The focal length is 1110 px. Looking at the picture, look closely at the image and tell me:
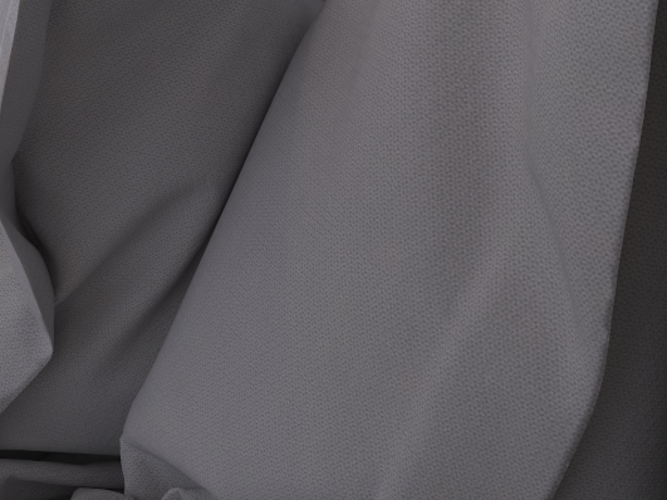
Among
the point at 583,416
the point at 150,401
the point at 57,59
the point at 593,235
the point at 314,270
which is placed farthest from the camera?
the point at 150,401

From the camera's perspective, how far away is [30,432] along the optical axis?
67cm

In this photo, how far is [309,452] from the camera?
0.54 metres

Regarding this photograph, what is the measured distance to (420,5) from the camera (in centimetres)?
51

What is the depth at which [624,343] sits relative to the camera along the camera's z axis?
1.56 ft

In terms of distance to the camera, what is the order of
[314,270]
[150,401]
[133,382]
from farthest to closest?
[133,382] → [150,401] → [314,270]

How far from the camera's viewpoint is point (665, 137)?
45 cm

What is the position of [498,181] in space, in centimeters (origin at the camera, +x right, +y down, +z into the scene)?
(7, -3, 49)

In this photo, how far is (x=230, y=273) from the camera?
58 centimetres

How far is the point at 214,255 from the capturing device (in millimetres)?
604

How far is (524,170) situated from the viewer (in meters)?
0.48

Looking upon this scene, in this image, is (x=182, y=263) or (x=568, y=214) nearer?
(x=568, y=214)

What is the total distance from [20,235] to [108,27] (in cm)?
12

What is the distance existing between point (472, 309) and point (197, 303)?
0.18 m

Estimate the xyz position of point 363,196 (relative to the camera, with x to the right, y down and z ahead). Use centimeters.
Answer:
(1, -2, 52)

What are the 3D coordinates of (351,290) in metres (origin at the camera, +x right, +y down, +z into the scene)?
(0.01, 0.02, 0.52)

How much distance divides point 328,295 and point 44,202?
0.61ft

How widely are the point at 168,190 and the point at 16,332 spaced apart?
0.12 meters

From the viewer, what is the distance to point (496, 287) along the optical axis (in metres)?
0.48

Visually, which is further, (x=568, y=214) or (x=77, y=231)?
(x=77, y=231)

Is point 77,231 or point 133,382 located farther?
point 133,382

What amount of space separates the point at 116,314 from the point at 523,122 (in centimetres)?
28

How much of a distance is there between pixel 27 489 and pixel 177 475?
118mm
